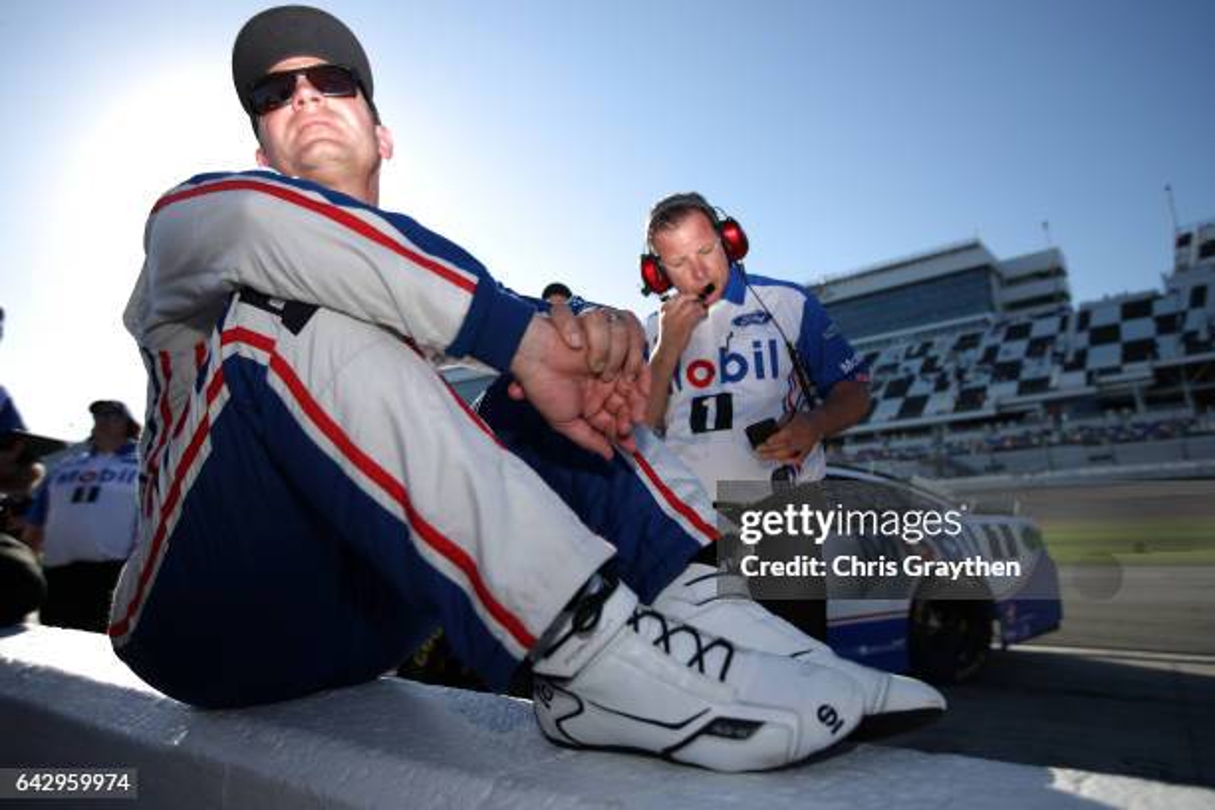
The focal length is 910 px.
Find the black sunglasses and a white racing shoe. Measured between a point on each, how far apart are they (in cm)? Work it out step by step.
Black sunglasses: at (288, 80), depth ≈ 119.1 cm
White racing shoe: at (683, 691), depth ≈ 79.4 cm
Gap in the image plane ≈ 82.9 cm
Depth gap = 119.1 − 79.4 = 39.7 cm
Distance = √(gap in the image plane² + depth gap²) = √(82.9² + 39.7²) = 91.9 cm
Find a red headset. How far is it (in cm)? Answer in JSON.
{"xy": [715, 219], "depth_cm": 200.9}
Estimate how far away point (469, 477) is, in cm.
77.6
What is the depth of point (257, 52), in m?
1.205
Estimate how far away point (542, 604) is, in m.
0.765
